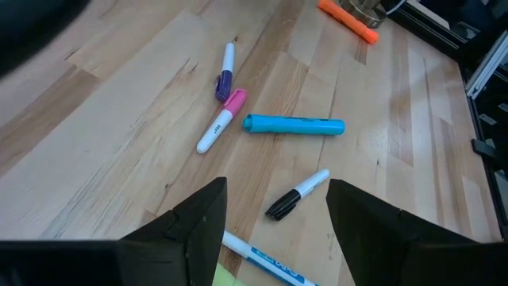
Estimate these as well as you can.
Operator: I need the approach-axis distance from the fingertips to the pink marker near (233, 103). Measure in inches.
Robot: 6.3 in
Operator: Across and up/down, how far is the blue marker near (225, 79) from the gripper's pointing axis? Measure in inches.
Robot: 1.7 in left, 1.1 in up
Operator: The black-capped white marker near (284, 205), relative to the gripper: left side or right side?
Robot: right
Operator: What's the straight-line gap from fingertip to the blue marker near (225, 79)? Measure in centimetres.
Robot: 18.8 cm
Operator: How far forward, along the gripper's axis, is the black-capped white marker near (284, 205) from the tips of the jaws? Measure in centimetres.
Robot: 9.8 cm
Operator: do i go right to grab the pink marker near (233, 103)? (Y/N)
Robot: N
